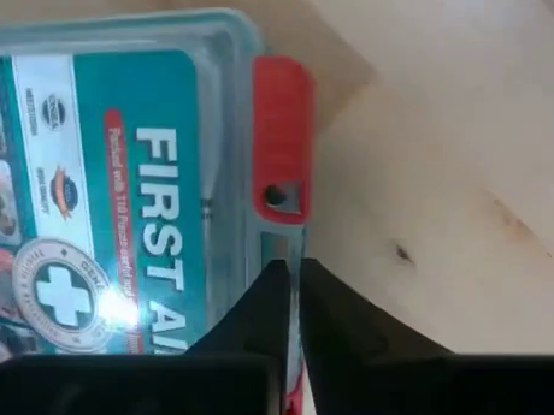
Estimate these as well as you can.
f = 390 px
Measured from the camera, the point at (15, 230) is 106 mm away.
Along the camera's viewing axis, the point at (448, 53) is 117 mm out.
Relative to the camera, the point at (70, 165) sits at a depth of 96 mm.
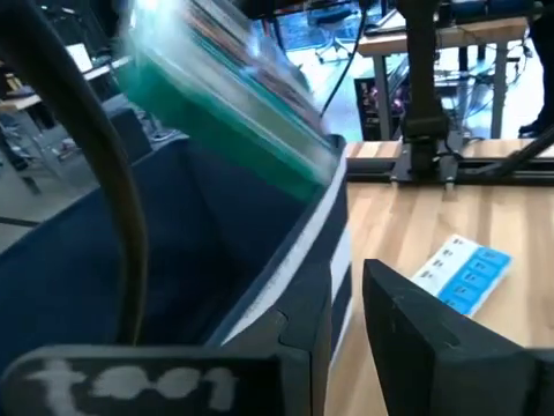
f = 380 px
Measured from the camera, the point at (266, 260) is 556 mm away.
Along the camera's viewing axis, the point at (4, 311) is 399 mm out.
Relative to the camera, the point at (109, 236) sits at a depth of 472 mm.
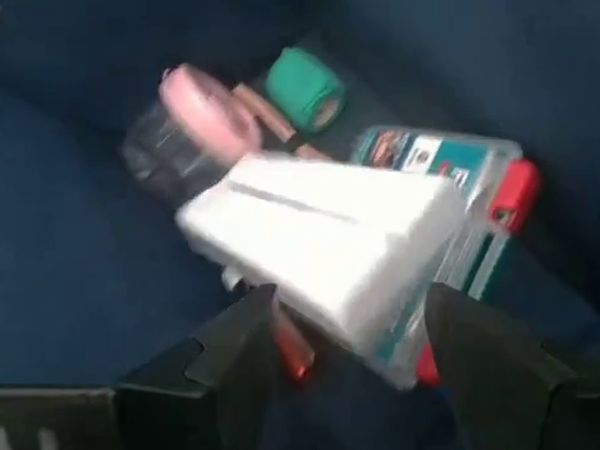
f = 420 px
Measured from the camera, the point at (549, 353) is 66 mm away.
Along the camera's viewing axis, the point at (566, 297) is 258 mm out.
Relative to the camera, the point at (384, 88) sits at a depth of 317 mm.
